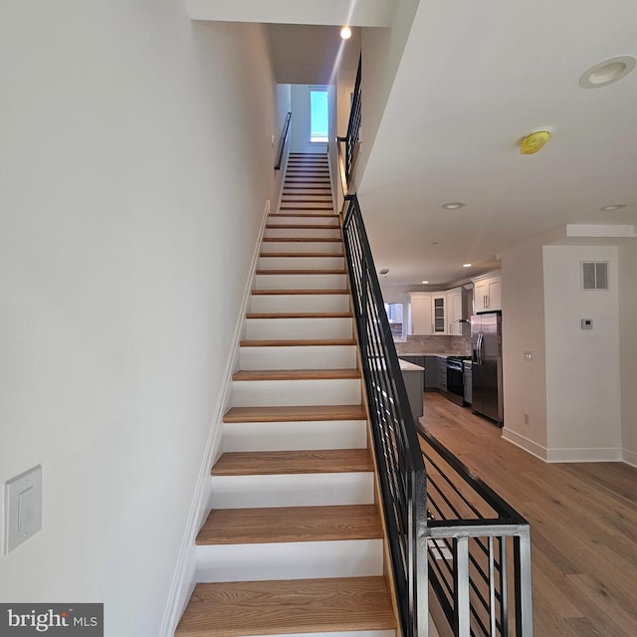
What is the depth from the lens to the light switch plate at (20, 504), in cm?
66.4
